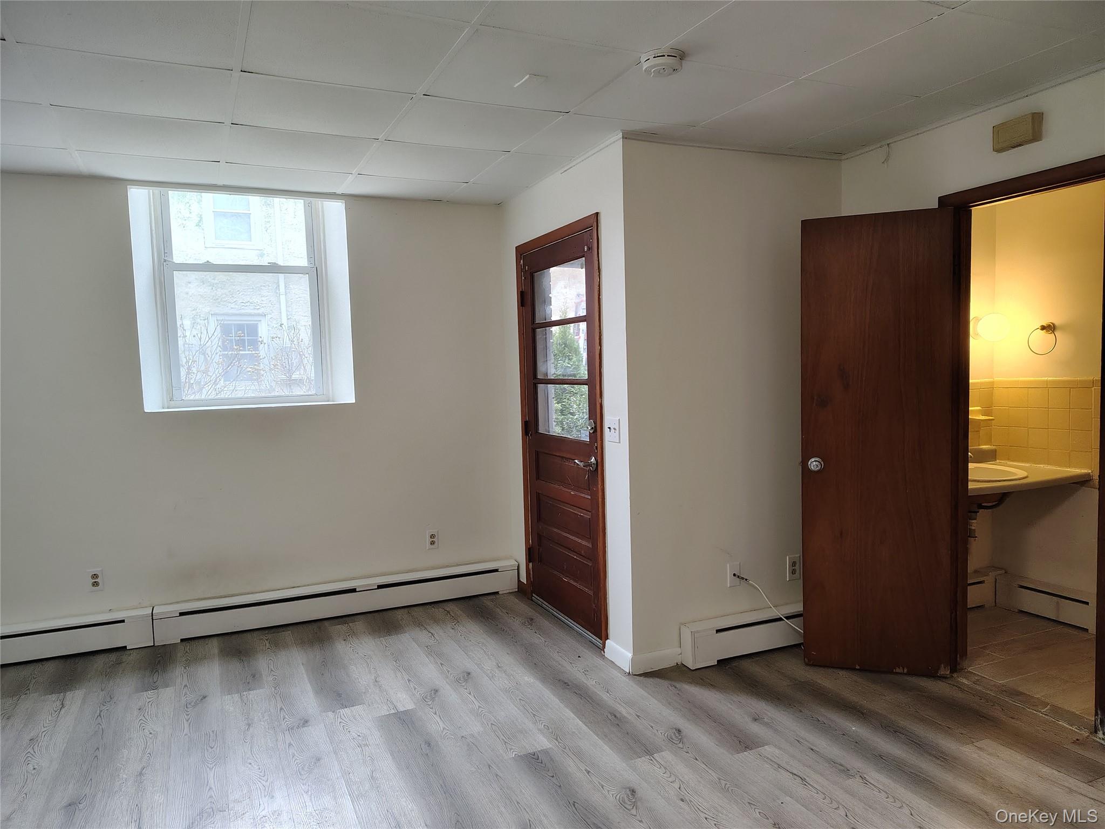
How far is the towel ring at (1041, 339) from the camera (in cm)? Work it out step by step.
Edge pixels: (1042, 323), (1042, 356)
Real span: about 17.1 cm
Span in pixels = 356 - 323 = 33 px
Focal length: about 770 px
Depth = focal length * real span / span in pixels = 770 * 17.1 / 33 = 399.0 cm
